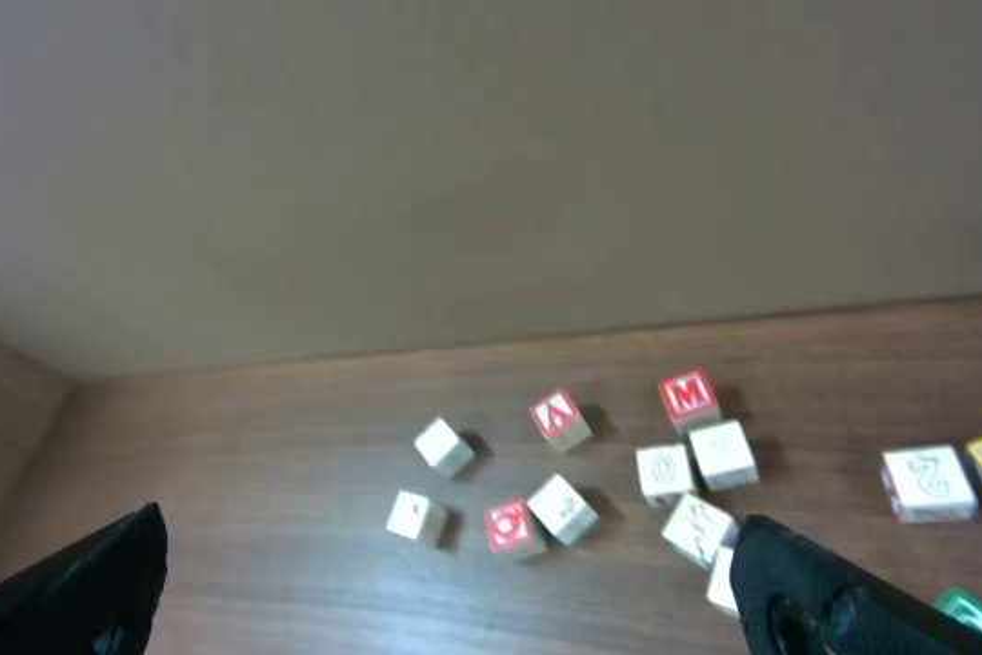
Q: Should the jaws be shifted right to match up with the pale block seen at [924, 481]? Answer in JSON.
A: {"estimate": true}
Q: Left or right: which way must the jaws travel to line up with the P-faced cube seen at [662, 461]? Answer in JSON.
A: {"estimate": "right"}
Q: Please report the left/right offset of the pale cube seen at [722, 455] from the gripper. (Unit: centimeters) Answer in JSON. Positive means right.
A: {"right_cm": 16.6}
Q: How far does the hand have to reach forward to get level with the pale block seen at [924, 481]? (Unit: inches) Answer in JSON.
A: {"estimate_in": 6.8}
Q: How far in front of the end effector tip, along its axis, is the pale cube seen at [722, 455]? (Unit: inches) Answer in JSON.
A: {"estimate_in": 8.8}
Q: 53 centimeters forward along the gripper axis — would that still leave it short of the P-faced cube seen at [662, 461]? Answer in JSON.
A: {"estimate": false}
